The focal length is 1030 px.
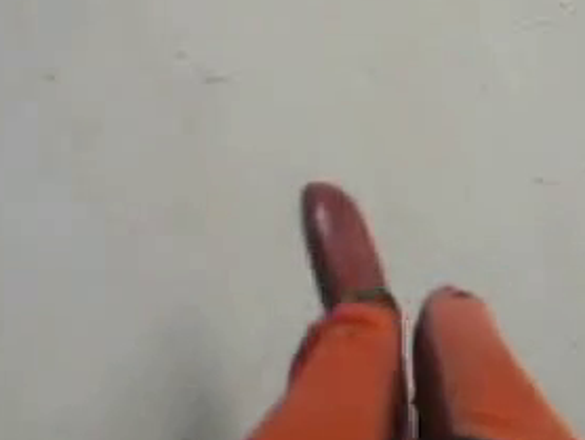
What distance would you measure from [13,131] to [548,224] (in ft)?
0.699

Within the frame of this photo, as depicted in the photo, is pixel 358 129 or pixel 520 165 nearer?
pixel 358 129

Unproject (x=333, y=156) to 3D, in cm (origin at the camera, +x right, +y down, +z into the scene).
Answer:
(1.1, -1.7, 28.1)

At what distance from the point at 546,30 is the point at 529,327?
115 millimetres

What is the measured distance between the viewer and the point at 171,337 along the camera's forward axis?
0.234 meters

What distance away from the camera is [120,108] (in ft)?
0.756

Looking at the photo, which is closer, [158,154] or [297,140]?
[158,154]

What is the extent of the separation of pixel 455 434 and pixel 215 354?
0.159 metres

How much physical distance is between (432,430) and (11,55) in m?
0.142

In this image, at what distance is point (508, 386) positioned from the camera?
94mm

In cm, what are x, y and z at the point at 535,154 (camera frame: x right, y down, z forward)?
(8.7, -2.3, 36.5)

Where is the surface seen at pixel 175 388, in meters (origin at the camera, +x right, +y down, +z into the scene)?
(-0.025, 0.036, 0.234)

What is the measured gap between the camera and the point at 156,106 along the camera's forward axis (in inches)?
9.35

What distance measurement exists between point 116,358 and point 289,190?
0.066 m

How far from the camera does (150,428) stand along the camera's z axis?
228 millimetres

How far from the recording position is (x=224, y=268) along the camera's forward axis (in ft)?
0.813

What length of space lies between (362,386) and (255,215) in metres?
0.164

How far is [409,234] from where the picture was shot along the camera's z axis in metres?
0.303

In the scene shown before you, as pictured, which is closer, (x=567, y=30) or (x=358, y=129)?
(x=358, y=129)

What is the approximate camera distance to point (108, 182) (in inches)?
8.88

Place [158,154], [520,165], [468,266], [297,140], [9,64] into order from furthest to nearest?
[520,165], [468,266], [297,140], [158,154], [9,64]

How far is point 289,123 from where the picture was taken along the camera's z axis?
0.270 meters

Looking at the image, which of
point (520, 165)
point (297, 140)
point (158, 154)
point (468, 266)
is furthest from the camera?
point (520, 165)
